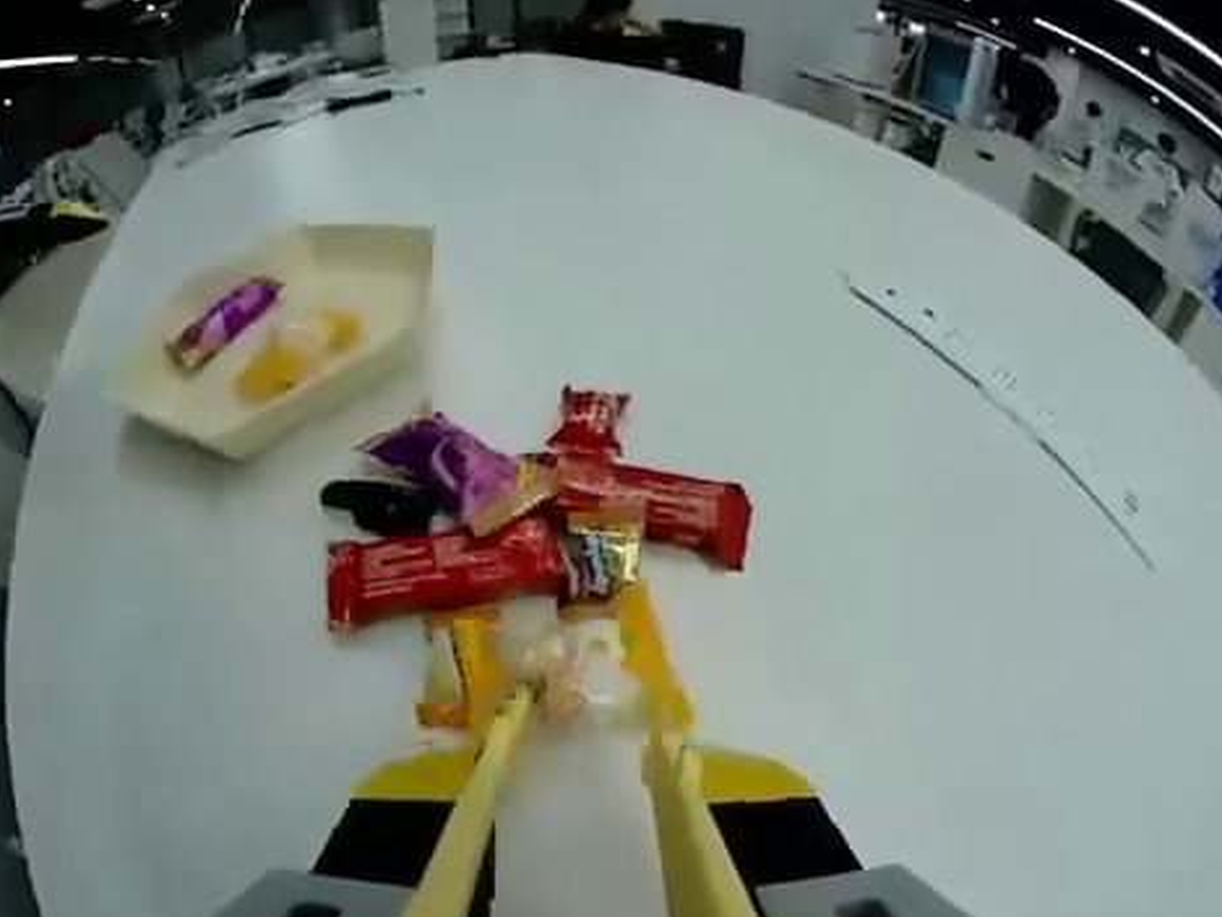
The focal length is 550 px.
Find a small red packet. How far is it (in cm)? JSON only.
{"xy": [446, 571], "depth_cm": 18.1}
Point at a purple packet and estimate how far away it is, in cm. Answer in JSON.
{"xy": [254, 298], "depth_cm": 29.4}
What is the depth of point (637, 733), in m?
0.164
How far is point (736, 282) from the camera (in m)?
0.334
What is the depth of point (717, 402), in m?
0.258
